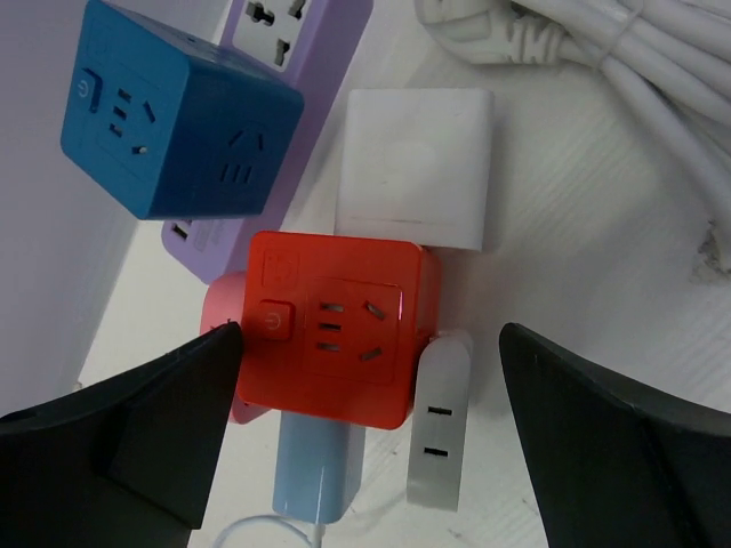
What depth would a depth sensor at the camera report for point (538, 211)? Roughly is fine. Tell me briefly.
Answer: Somewhere near 18 cm.
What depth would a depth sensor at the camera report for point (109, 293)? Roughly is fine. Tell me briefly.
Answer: Somewhere near 32 cm.
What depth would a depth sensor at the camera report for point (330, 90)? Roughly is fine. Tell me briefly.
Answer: Somewhere near 21 cm.
